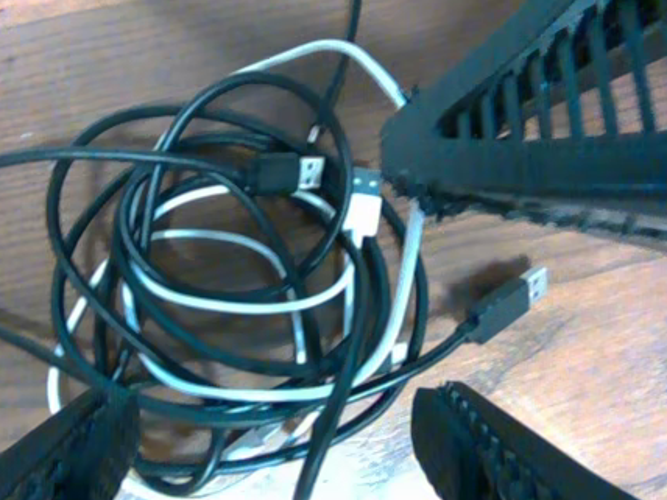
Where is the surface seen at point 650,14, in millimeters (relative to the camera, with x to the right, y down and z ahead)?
(54, -40, 92)

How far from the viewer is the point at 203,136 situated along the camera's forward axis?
7.70 inches

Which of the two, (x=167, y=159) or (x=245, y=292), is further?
(x=245, y=292)

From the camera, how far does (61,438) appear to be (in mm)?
70

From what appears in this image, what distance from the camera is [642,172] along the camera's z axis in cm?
7.3

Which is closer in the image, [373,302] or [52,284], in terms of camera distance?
[52,284]

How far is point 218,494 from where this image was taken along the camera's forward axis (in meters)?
0.177

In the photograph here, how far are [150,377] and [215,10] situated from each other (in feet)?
0.515

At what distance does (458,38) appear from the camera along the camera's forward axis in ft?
0.753

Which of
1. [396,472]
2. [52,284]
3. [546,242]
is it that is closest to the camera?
[52,284]

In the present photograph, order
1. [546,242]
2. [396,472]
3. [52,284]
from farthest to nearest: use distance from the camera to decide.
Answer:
[546,242], [396,472], [52,284]

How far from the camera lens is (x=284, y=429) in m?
0.184

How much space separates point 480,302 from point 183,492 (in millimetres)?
126

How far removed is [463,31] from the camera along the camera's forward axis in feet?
0.756

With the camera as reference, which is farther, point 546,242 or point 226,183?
point 546,242

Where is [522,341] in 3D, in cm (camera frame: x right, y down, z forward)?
(7.2, 3.5, 20.6)

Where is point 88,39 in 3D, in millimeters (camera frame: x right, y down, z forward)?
(-105, -90, 203)

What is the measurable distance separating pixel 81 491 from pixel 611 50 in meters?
0.120

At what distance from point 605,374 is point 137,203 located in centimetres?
18.9

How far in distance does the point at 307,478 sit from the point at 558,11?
15.0cm

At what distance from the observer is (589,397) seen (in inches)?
8.09

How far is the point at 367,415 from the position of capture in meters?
0.187

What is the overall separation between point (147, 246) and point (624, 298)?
187 millimetres
